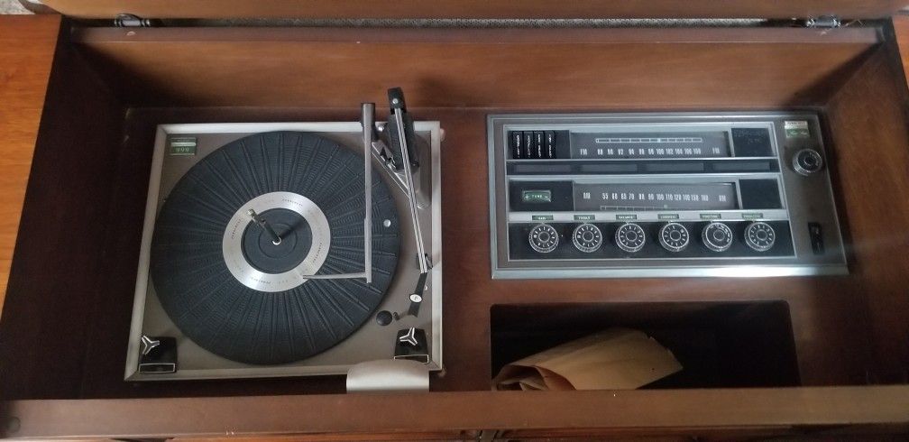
So how long's the metal lever @ (408,173) in centimetres? Format: JSON
Answer: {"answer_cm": 19.4}
Longest side of the radio faceplate @ (662,197) — how long in centimetres? Format: JSON
Answer: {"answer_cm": 38.4}
Set the gripper width for the silver metal platter ring @ (292,273): how wide is it in centimetres? Format: JSON
Answer: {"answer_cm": 12.0}
From this photo, how wide is the turntable platter @ (262,268) in centimetres? Format: JSON
Answer: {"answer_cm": 27.3}
